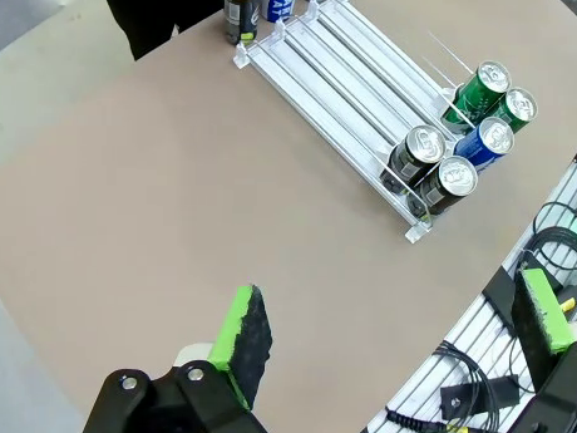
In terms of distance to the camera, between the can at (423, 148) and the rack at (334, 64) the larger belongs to the rack.
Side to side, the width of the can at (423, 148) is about 4.9 centimeters.
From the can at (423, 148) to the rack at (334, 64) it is 24.0 centimeters.
